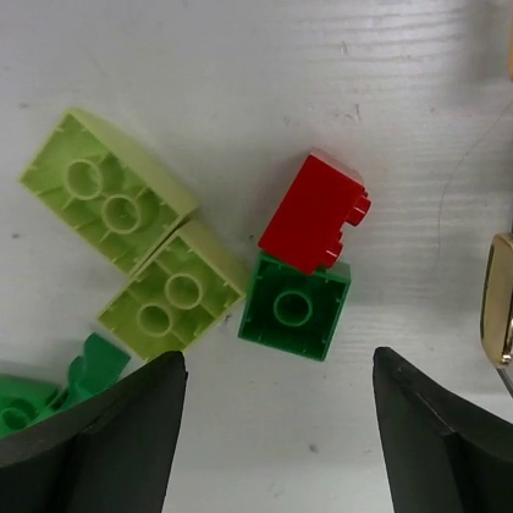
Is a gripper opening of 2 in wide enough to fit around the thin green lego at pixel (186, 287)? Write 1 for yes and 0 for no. 1
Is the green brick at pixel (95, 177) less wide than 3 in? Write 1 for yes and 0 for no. 1
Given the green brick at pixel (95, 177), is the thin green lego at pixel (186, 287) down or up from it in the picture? down
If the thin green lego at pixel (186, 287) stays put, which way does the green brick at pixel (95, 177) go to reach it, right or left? right
